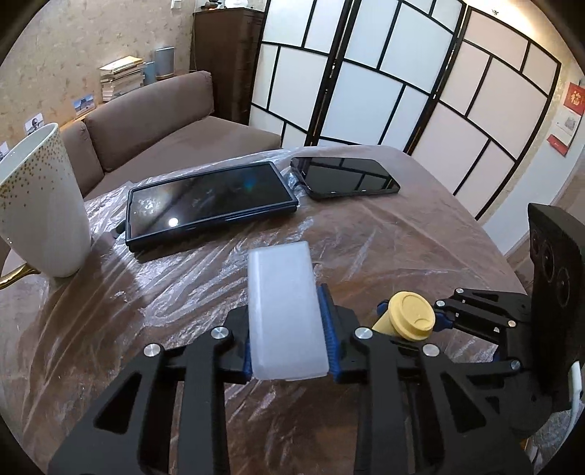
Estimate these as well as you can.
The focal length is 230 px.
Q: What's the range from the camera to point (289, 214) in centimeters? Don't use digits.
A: Twenty-one centimetres
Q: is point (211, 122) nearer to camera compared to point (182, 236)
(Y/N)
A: N
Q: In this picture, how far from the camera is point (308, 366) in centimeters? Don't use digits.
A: Seven centimetres
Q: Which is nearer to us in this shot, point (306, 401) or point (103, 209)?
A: Point (306, 401)
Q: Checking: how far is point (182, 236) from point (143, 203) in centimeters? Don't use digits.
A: Five centimetres
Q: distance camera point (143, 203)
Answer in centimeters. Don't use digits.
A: Seventeen centimetres
